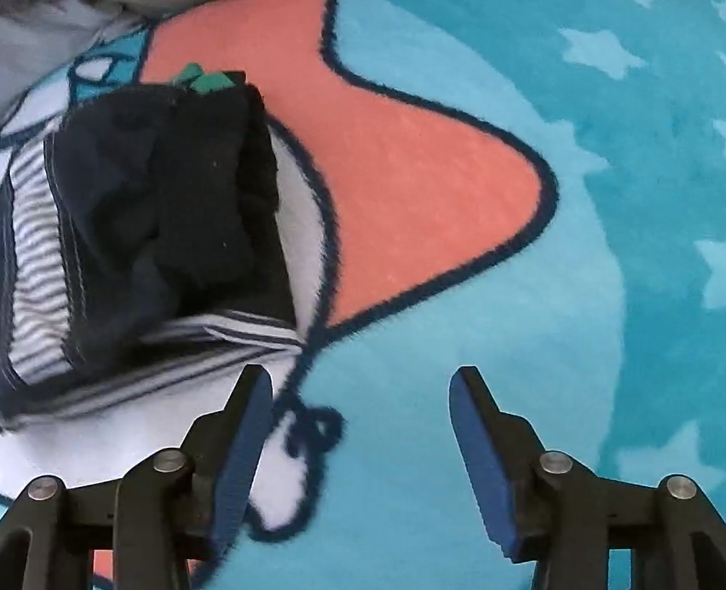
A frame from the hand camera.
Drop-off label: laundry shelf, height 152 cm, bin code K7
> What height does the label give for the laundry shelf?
The label gives a height of 152 cm.
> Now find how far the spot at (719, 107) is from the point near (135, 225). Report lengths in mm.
Close to 350 mm.
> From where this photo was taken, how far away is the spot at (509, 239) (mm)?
The depth is 188 mm.
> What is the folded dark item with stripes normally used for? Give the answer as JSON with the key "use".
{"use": "wearing as clothing"}
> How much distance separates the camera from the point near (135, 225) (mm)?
154 mm.
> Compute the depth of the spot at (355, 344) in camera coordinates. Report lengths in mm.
That's 175 mm.
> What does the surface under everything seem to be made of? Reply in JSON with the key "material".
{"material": "soft, plush fabric"}
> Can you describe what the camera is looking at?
The view looks down at a soft blue blanket with a large cartoon design in orange, white and dark blue, plus pale stars on the right. A folded dark garment with striped parts lies on it at the left. Two black gripper fingers with blue inner pads reach in from the bottom.
